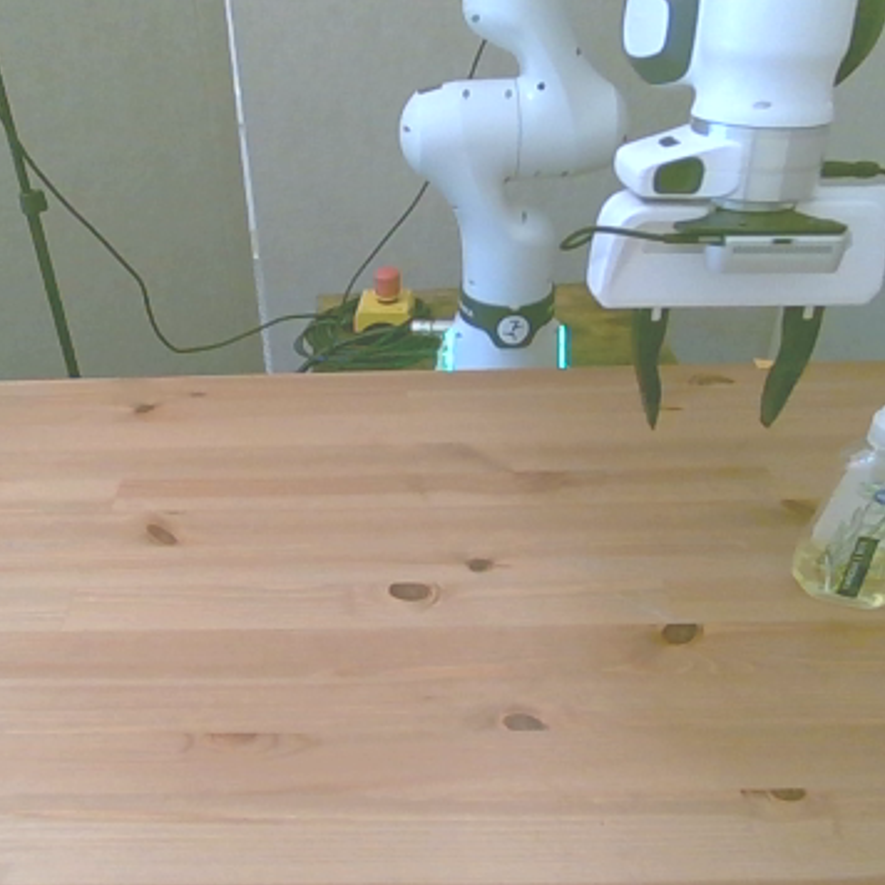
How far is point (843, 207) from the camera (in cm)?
64.6
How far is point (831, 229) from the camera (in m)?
0.656
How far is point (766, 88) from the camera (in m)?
0.593
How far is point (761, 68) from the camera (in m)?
0.589
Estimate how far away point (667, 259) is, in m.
0.664
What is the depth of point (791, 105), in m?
0.594
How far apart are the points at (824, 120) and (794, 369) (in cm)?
17.5
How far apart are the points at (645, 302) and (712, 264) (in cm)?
5.0
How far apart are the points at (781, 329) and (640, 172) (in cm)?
17.0
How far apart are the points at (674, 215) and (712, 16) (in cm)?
12.0
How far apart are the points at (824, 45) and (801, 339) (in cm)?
20.3
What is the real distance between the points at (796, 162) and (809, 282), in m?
0.095
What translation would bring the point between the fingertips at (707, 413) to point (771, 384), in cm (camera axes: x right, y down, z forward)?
4.0, -2.1, -1.9
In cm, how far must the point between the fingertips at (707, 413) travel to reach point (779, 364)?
6.2
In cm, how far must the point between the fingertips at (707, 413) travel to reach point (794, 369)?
6.8
